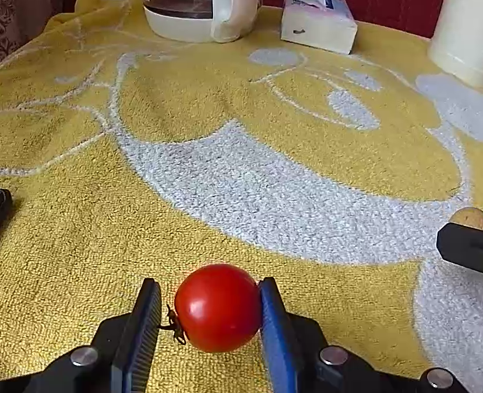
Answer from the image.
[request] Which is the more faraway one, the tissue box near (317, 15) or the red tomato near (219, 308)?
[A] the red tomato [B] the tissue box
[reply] B
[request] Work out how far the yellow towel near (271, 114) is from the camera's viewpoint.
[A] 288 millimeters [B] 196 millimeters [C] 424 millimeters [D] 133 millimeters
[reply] A
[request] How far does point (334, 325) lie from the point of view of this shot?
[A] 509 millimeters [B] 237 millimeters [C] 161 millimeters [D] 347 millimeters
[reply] C
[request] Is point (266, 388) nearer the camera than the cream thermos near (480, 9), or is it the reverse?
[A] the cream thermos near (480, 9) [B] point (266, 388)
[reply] B
